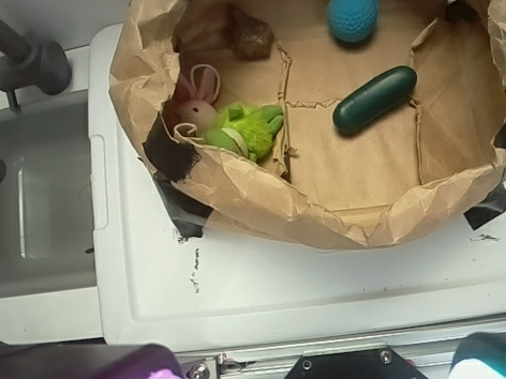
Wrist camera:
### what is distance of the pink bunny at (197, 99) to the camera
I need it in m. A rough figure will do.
0.28 m

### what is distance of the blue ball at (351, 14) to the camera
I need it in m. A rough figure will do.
0.27 m

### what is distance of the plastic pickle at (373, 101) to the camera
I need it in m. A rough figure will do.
0.27 m

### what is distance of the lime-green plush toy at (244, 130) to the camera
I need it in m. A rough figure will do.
0.26 m

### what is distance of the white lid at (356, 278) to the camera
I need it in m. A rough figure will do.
0.28 m

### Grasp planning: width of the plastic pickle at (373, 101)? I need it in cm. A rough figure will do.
3 cm

